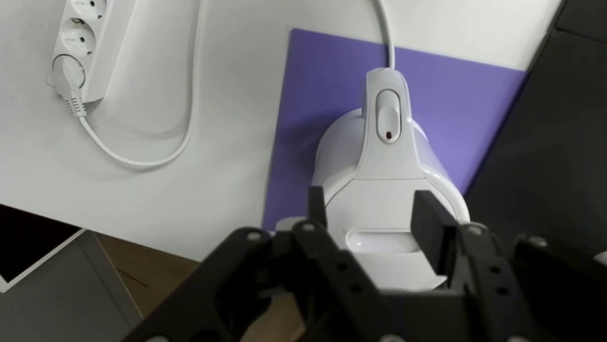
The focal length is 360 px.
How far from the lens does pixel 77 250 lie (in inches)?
50.45

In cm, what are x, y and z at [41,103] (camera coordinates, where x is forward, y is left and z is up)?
(46.7, 33.6, 8.7)

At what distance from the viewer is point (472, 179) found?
432 mm

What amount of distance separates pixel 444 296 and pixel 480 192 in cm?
38.1

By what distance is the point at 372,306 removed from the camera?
8.0 centimetres

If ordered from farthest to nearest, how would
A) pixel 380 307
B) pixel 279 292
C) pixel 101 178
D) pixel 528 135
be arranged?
1. pixel 101 178
2. pixel 528 135
3. pixel 279 292
4. pixel 380 307

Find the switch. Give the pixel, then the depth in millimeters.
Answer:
(389,115), 240 millimeters

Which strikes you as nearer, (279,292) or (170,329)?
(170,329)

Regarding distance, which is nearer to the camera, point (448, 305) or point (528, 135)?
point (448, 305)

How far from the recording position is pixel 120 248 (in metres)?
1.435

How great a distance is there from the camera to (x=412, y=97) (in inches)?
16.06

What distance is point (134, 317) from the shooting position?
154.5 cm

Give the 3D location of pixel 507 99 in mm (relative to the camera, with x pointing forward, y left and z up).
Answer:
(396, -223, 78)

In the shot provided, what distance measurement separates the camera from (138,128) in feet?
1.518

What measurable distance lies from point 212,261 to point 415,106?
14.03 inches

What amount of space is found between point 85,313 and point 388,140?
1.470m

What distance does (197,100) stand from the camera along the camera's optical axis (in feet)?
1.443

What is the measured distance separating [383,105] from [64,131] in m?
0.435
